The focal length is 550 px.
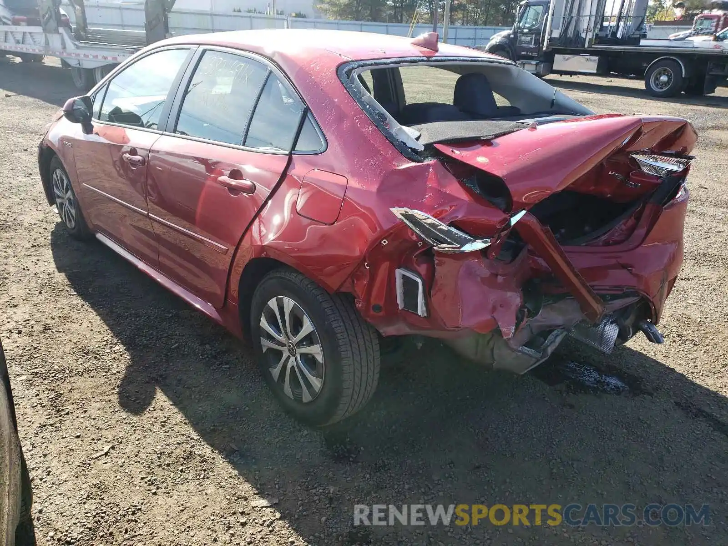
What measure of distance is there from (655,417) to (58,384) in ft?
10.1

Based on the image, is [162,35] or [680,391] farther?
[162,35]

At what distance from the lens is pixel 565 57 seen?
17062 millimetres

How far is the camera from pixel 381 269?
210cm

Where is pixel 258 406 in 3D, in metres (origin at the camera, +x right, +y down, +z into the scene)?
(-0.53, 0.68, 2.79)

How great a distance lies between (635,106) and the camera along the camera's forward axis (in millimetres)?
13062

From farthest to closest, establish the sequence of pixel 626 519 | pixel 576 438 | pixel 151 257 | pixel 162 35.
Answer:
pixel 162 35, pixel 151 257, pixel 576 438, pixel 626 519

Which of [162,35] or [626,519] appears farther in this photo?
[162,35]

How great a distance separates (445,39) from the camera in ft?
103

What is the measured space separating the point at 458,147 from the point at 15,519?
1865 millimetres

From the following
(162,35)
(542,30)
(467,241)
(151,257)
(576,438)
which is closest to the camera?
(467,241)

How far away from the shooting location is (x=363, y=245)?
210 cm

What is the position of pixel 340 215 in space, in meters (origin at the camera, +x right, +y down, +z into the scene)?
(-0.09, -0.22, 2.17)

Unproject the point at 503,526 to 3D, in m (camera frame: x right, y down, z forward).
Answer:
(0.56, 1.01, 2.20)

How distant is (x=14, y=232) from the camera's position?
15.7 feet

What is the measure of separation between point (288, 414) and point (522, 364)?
3.73 feet

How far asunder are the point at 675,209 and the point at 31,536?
9.92 feet

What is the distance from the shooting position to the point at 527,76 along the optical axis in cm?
336

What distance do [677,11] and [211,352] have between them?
47607 millimetres

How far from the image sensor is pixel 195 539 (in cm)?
208

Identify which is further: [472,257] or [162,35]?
[162,35]

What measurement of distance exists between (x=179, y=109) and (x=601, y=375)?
280 cm

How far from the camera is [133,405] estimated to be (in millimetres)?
2760
